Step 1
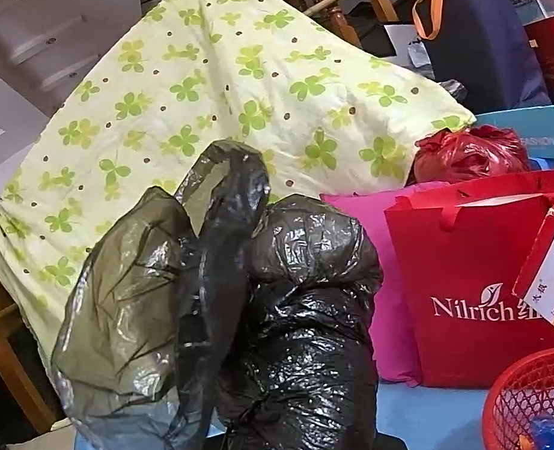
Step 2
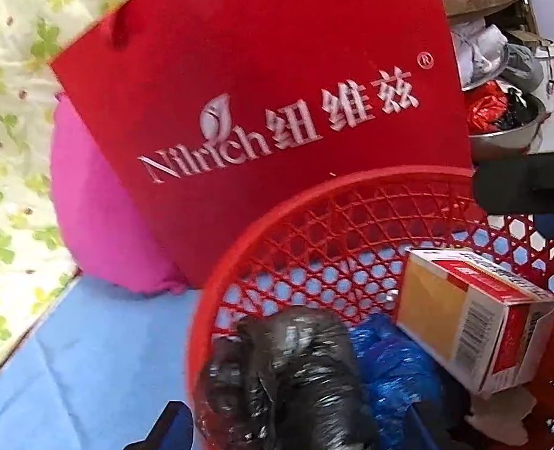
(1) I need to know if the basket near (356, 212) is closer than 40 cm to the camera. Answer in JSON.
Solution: {"result": true}
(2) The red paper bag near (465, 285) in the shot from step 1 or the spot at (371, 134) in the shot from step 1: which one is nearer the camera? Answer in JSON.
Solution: {"result": "red paper bag near (465, 285) in the shot from step 1"}
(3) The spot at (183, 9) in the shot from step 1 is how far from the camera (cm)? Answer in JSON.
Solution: {"result_cm": 119.4}
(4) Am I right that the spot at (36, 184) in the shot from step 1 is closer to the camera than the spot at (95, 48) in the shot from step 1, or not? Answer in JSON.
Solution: {"result": true}
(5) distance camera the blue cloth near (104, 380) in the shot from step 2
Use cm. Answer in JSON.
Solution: {"result_cm": 38.9}
